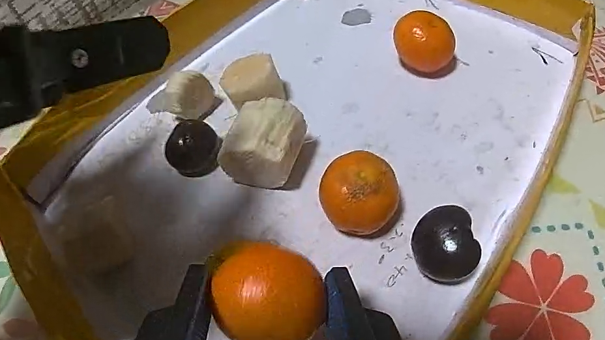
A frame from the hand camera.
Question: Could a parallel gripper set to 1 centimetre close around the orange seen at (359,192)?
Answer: no

